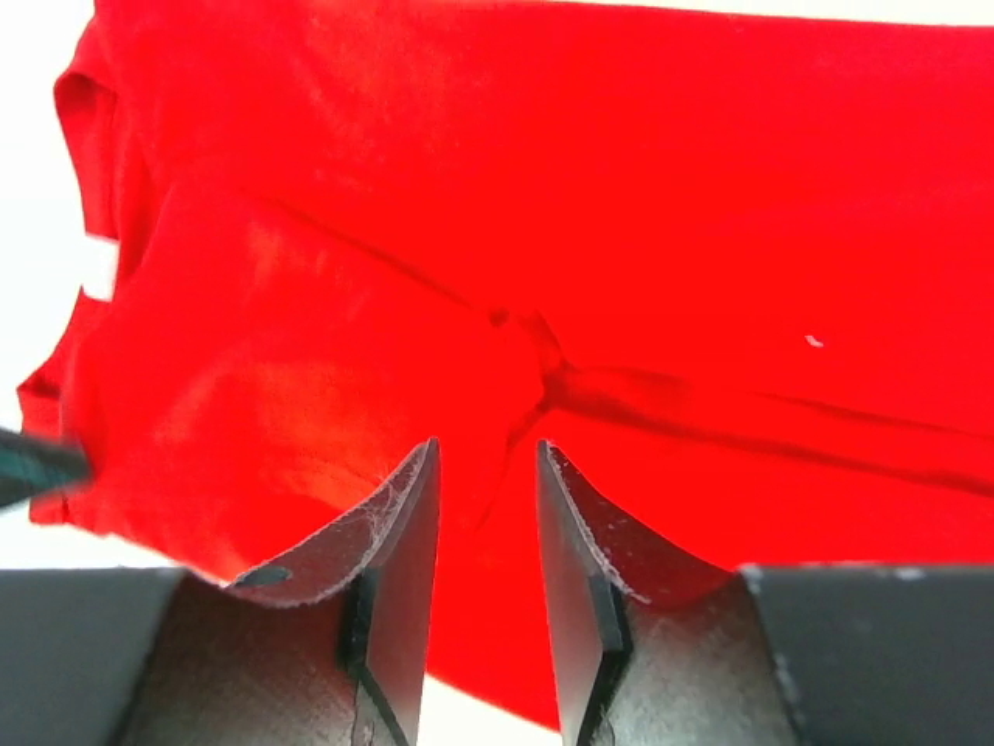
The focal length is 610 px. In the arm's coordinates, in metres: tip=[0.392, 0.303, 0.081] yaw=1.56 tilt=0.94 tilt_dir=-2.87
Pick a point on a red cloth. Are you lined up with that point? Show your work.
Red cloth: at (671, 244)
Going straight down, the gripper lands at: (550, 439)
Offset right in the picture ≈ 0.039 m
Offset up in the picture ≈ 0.061 m
Picture right, in the arm's axes = (cos(yaw), sin(yaw)) = (cos(1.56), sin(1.56)) = (0.011, 1.000)
Picture up, in the arm's axes = (-sin(yaw), cos(yaw)) = (-1.000, 0.011)
Move = offset right × picture right + offset up × picture up = 0.039 × (0.011, 1.000) + 0.061 × (-1.000, 0.011) = (-0.061, 0.040) m
Goal = tip + move = (0.392, 0.303) + (-0.061, 0.040) = (0.331, 0.343) m
Length of the move = √((-0.061)² + 0.040²) = 0.073 m
Lined up (within 0.02 m)? 0.073 ≥ 0.02, so no
